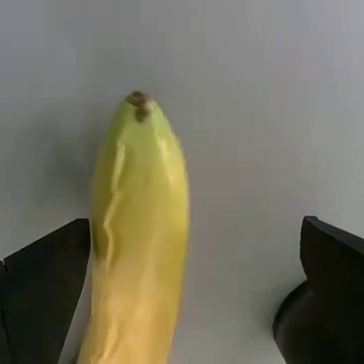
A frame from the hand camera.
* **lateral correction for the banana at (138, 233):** left
